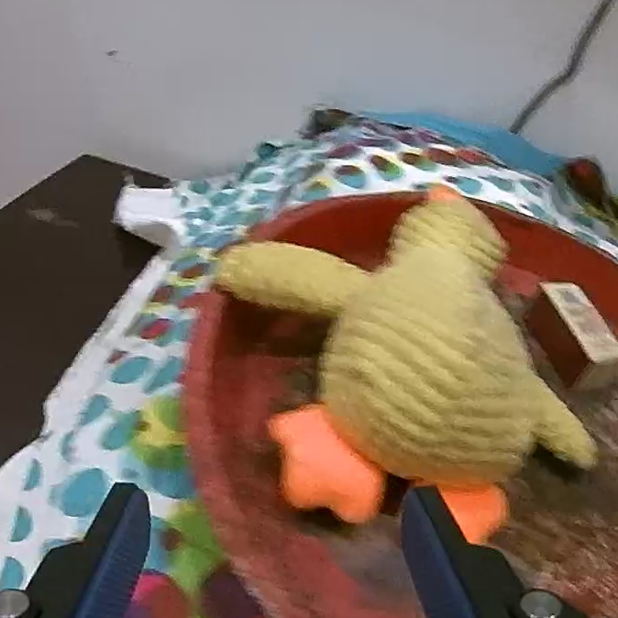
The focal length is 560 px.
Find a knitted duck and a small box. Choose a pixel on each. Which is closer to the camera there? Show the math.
Knitted duck: pixel (433, 391), depth ≈ 18.5 cm
Small box: pixel (566, 325), depth ≈ 28.5 cm
Depths: 18.5 < 28.5
Closer to the camera: knitted duck
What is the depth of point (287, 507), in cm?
21.6
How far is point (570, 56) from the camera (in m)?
0.400
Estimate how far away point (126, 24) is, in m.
0.556
